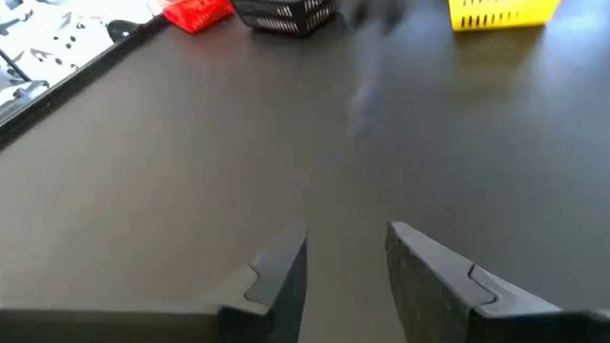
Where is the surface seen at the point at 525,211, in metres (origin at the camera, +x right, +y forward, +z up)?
(0.141, 0.214, -0.026)

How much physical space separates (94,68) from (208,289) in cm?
51.0

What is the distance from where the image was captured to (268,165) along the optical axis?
12.01 inches

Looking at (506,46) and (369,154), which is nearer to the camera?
(369,154)

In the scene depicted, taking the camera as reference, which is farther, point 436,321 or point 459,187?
point 459,187

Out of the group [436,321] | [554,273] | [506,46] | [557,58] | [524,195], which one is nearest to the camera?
[436,321]

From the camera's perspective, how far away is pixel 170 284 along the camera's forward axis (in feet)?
0.797

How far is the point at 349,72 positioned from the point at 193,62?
0.836ft

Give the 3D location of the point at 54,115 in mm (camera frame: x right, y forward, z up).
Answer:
(-371, 497, 83)

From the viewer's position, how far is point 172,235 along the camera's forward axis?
27.6 centimetres

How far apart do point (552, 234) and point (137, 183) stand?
1.131 feet

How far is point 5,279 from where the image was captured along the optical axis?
28.8 cm

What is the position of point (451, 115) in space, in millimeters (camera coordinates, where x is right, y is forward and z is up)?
(126, 292, 48)

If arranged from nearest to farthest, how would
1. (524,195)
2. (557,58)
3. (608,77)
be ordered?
(524,195), (608,77), (557,58)

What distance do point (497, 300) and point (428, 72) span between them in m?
0.323

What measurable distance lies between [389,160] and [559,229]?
0.395 ft

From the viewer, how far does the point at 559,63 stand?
0.996 feet

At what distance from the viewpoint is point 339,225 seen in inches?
9.57

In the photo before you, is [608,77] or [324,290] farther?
[608,77]

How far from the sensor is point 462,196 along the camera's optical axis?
9.20 inches

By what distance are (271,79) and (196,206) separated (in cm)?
19.1

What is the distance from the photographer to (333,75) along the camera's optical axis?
383 millimetres

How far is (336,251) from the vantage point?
22.9 cm
